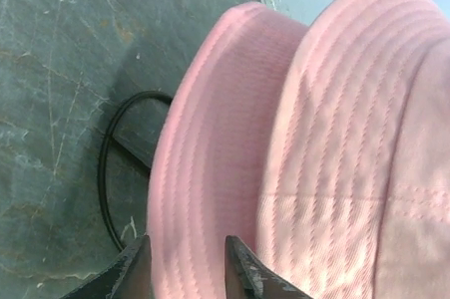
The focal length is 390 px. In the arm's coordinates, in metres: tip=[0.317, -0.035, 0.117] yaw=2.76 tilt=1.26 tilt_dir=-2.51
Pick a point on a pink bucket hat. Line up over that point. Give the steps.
Pink bucket hat: pixel (338, 143)
Where the gripper would land: (9, 239)
Offset right in the picture ≈ 0.023 m
Offset up in the picture ≈ 0.037 m
Picture right, in the arm's axes = (cos(yaw), sin(yaw)) = (cos(2.76), sin(2.76)) = (-0.928, 0.372)
Picture up, in the arm's axes = (-sin(yaw), cos(yaw)) = (-0.372, -0.928)
Move = offset right × picture right + offset up × picture up = 0.023 × (-0.928, 0.372) + 0.037 × (-0.372, -0.928) = (-0.035, -0.026) m
Goal = tip + move = (0.317, -0.035) + (-0.035, -0.026) = (0.282, -0.061) m
Length of the move = √((-0.035)² + (-0.026)²) = 0.044 m
Already lined up (within 0.02 m)? 0.044 ≥ 0.02, so no
